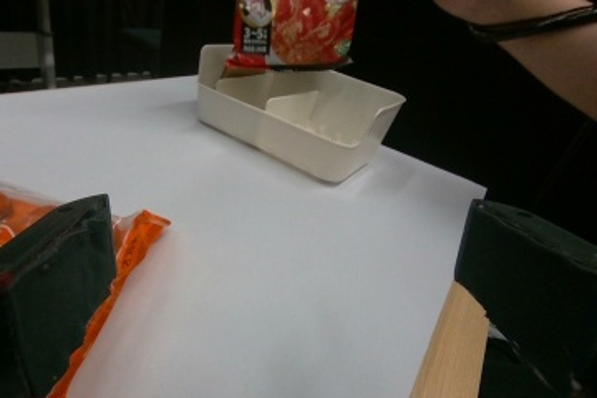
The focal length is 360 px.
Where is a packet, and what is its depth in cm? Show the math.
Location: (291, 29)
Edge pixels: (234, 35), (352, 35)
Size in pixels = 352 - 234 = 118 px
Real size ≈ 14.0 cm
Depth = focal length * real size / size in pixels = 360 * 14.0 / 118 = 42.7 cm
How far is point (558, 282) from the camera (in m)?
0.064
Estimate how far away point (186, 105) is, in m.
0.516
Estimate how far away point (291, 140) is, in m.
0.393
